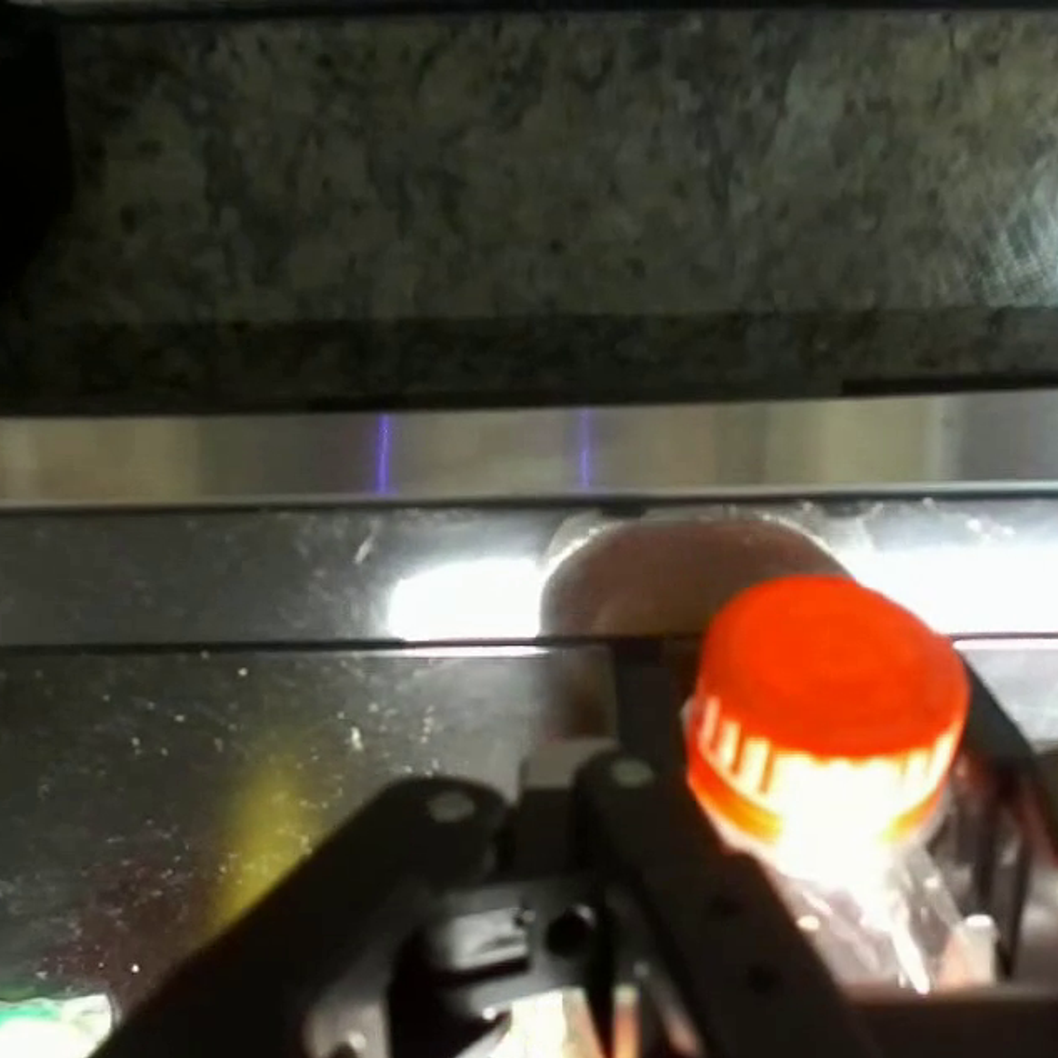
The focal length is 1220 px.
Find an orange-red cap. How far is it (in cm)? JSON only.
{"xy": [833, 686], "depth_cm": 14.5}
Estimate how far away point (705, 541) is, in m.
0.18
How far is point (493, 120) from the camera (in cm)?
36.9
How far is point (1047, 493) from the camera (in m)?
0.18
